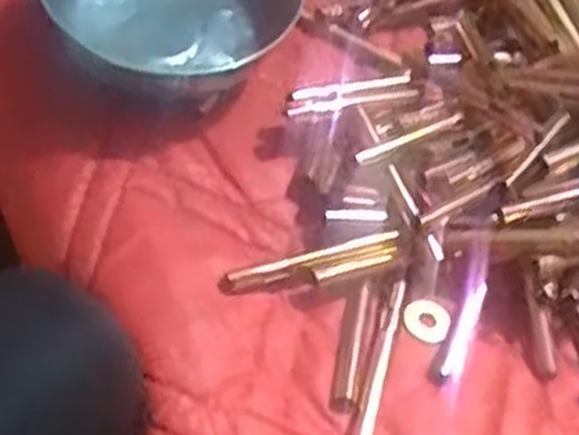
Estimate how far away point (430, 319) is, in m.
0.422
